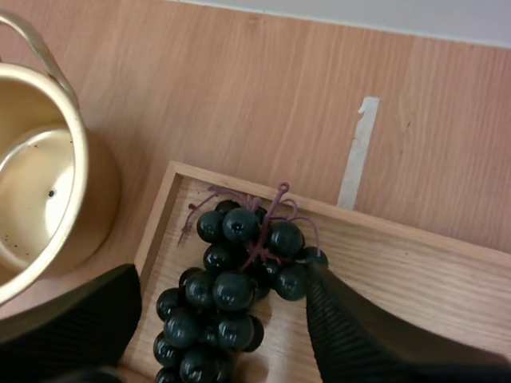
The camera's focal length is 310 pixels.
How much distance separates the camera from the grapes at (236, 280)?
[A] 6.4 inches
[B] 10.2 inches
[A] 6.4 inches
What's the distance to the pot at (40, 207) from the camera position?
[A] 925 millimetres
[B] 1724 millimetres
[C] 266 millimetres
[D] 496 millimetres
[C] 266 millimetres
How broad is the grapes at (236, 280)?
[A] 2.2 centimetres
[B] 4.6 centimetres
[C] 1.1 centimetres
[A] 2.2 centimetres
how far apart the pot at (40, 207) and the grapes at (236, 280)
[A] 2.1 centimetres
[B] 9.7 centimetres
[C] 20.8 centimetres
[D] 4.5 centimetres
[C] 20.8 centimetres
